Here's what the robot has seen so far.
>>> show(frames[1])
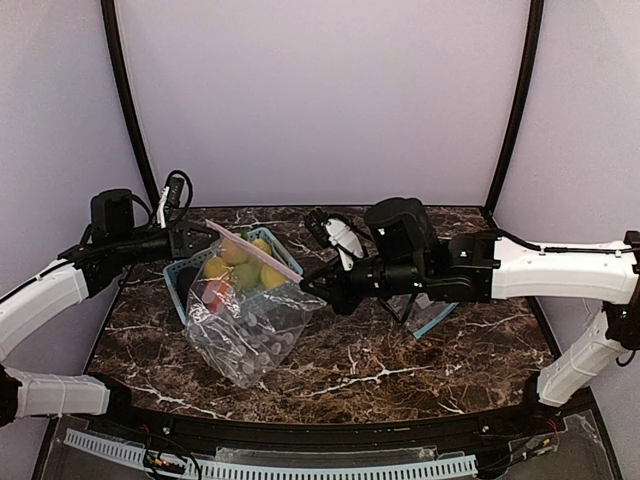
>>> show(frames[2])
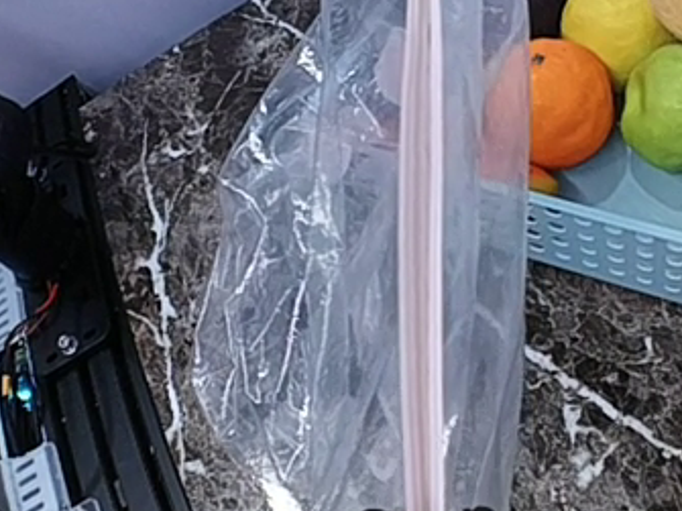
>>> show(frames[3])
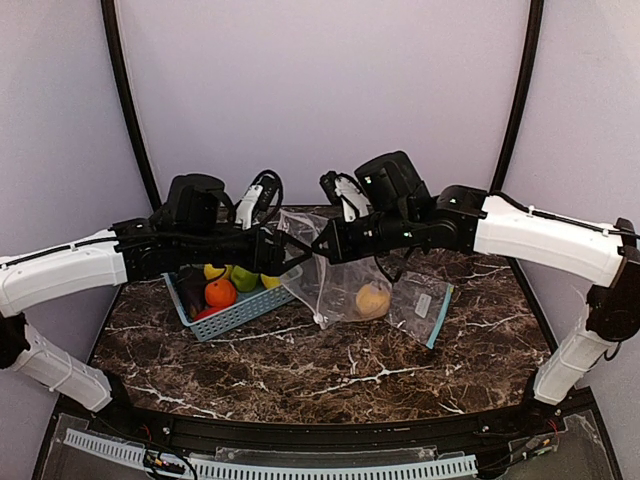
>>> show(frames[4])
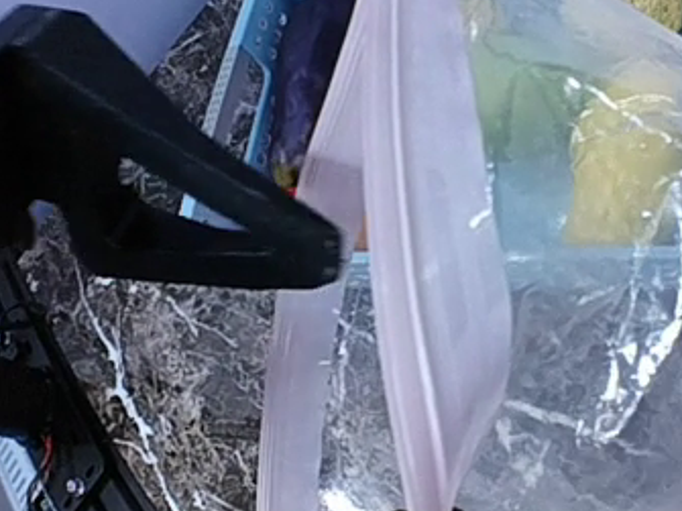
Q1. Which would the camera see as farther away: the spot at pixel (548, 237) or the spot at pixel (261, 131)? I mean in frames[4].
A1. spot at pixel (261, 131)

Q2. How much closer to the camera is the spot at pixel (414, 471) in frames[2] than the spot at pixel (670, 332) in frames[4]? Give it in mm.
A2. 215

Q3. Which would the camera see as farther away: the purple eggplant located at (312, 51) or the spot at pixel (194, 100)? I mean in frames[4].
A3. spot at pixel (194, 100)

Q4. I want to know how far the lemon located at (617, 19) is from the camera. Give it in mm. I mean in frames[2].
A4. 359

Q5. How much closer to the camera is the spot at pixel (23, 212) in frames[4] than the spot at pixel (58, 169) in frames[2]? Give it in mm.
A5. 393

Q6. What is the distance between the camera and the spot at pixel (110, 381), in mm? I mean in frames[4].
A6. 514

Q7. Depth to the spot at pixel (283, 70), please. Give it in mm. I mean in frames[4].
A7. 437

